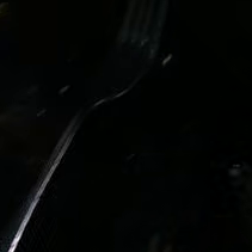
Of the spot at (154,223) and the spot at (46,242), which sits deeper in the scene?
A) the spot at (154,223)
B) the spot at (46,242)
B)
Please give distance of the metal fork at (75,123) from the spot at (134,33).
4 centimeters.
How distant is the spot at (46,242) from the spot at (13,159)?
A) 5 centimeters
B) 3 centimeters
A)
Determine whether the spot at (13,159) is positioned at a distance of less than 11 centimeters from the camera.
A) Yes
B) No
B)
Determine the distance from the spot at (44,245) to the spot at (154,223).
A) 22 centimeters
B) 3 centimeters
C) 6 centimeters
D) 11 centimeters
C)
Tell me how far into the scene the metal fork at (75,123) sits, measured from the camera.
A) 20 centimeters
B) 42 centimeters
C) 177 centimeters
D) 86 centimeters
A)
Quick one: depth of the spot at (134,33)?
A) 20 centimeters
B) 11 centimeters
A)
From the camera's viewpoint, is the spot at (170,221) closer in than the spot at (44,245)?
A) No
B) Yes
B)
